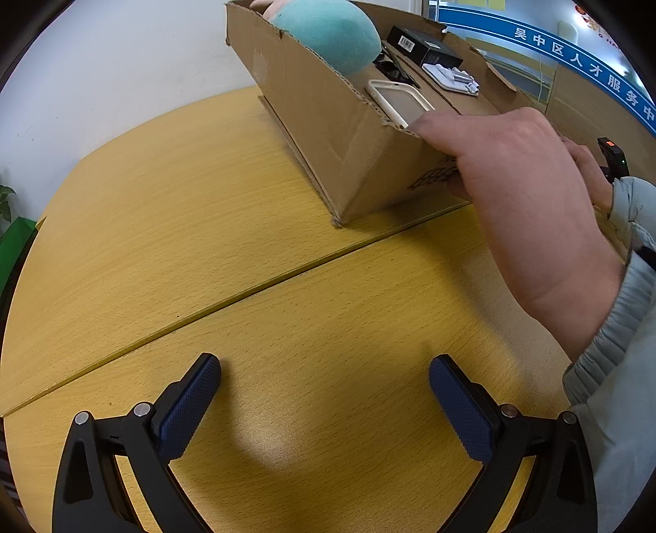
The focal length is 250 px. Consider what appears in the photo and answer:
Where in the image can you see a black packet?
(422, 42)

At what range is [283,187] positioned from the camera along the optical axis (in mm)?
207

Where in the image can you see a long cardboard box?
[328,119]

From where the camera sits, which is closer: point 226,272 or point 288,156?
point 226,272

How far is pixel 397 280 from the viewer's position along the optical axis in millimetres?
148

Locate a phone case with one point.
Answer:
(399,102)

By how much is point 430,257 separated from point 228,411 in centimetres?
15.2

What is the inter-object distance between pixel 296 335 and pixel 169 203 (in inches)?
7.41

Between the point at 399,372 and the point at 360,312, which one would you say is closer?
the point at 399,372

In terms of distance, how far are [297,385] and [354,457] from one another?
0.143ft

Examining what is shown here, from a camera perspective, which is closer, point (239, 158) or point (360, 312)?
point (360, 312)

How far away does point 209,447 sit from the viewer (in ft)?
0.302

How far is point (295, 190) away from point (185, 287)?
119mm

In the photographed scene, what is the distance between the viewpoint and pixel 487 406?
6.6 centimetres

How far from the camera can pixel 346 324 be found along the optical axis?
0.434 feet

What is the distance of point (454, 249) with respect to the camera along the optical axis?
0.539ft

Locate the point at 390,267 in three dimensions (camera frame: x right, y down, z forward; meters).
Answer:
(0.041, -0.010, 0.154)

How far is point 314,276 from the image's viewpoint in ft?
0.495

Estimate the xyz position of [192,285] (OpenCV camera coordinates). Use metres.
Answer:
(-0.085, 0.002, 0.148)

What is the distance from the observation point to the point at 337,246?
0.541 feet
